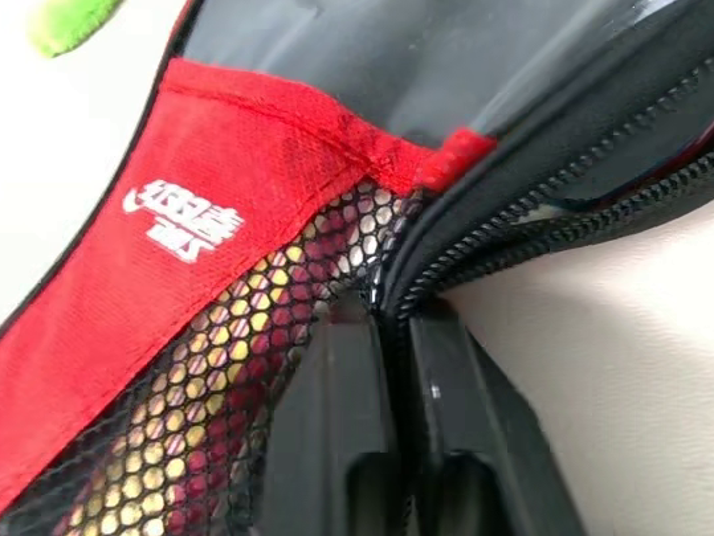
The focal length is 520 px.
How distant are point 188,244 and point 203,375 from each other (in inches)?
1.09

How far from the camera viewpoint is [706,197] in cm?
8.3

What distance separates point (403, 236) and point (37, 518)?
84 mm

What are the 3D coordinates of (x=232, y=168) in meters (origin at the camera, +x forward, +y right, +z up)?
(0.107, -0.026, 0.021)

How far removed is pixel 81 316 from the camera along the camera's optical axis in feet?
0.36

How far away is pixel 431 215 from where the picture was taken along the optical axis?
0.261 feet

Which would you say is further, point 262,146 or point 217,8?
point 217,8

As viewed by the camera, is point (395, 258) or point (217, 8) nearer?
point (395, 258)

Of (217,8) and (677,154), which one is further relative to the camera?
(217,8)

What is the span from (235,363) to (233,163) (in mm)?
42

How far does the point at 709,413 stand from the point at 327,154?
7.7 cm

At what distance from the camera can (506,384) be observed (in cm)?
6.8

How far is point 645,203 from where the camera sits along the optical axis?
0.08 metres

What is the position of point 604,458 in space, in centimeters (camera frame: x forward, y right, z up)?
(8.5, 4.0, -3.1)

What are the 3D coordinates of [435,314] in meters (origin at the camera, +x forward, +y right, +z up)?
(0.078, 0.012, -0.007)

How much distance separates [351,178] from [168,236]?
4.1 cm

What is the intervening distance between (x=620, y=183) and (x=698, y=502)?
0.161 feet

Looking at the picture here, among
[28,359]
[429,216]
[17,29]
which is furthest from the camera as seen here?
[17,29]

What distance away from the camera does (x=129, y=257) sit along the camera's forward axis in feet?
0.36

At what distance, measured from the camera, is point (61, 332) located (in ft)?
0.36

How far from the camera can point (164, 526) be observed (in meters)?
0.08

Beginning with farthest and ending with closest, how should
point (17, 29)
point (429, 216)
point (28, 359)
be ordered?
1. point (17, 29)
2. point (28, 359)
3. point (429, 216)

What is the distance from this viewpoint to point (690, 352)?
0.09 metres
